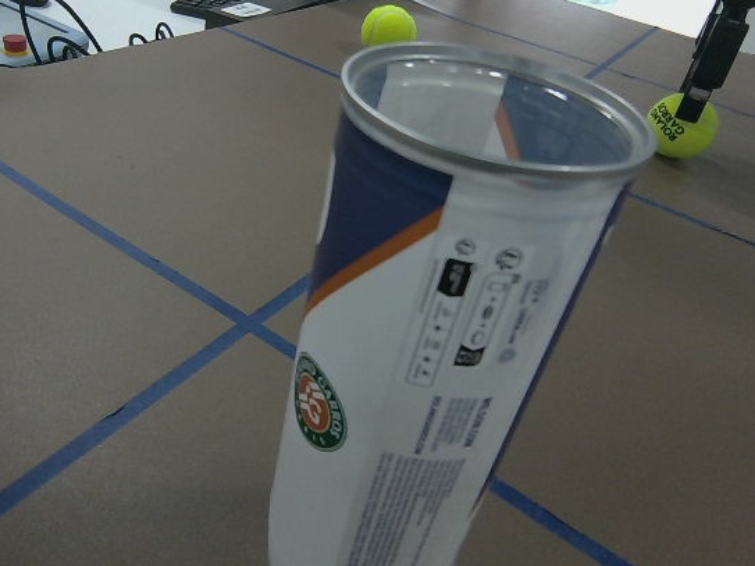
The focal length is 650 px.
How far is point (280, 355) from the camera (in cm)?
36.9
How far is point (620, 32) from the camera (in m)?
1.146
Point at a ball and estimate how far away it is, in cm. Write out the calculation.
Pixel: (390, 22)
Endpoints: (361, 27), (414, 20)
Span in the image = √((414 − 361)² + (27 − 20)²) = 53 px
Physical span ≈ 6.6 cm
Depth = focal length × physical span ÷ span in the image = 650 × 6.6 ÷ 53 = 80.9 cm
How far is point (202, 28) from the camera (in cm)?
115.2
